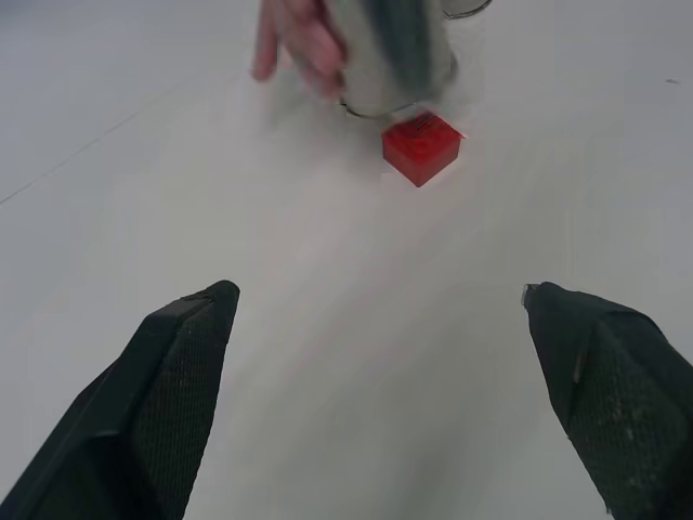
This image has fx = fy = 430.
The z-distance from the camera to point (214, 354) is 3.4 inches.
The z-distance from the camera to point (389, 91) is 7.9 inches.
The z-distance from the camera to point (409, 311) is 8.4 inches.
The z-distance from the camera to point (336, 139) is 10.6 inches.
